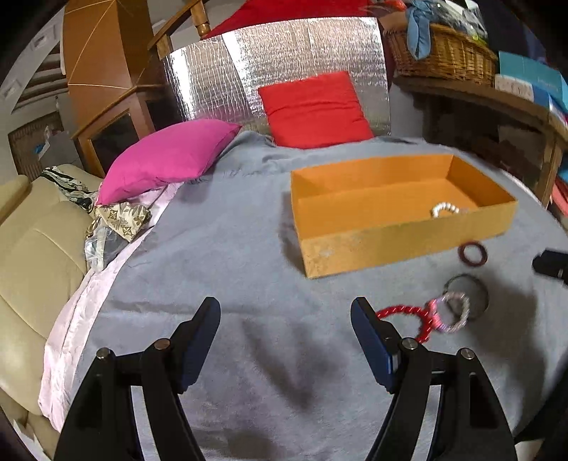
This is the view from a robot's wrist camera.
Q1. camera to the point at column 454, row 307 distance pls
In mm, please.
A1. Maybe 176 millimetres.

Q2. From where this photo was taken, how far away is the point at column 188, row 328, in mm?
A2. 83 millimetres, roughly.

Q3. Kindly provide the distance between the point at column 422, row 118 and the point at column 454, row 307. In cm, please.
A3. I get 117.6 centimetres.

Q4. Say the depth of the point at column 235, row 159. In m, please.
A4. Close to 0.568 metres.

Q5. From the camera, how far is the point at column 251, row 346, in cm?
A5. 20.7 centimetres.

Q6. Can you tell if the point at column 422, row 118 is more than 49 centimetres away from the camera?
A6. yes

